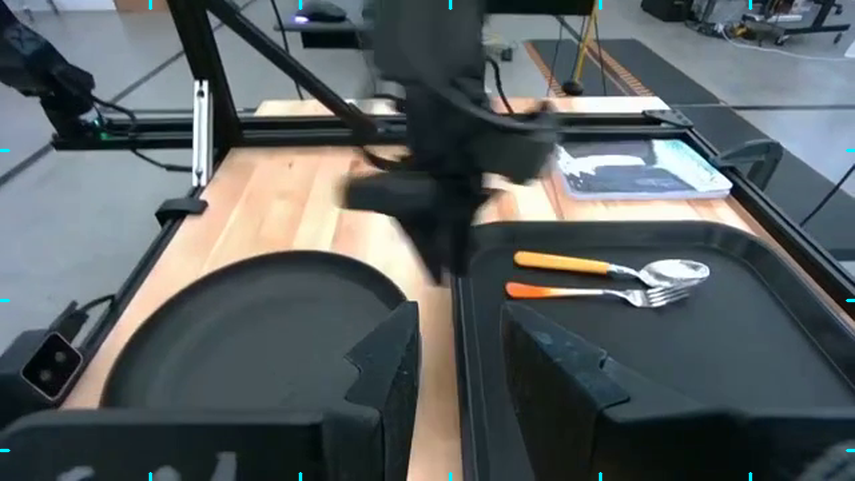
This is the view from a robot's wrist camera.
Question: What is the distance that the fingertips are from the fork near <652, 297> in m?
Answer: Straight-line range from the fingertips to the fork near <652, 297>: 0.407 metres.

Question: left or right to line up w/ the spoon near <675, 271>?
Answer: Relative to my fingers, the spoon near <675, 271> is on my right.

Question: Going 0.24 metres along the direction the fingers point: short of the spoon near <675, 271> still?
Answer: yes

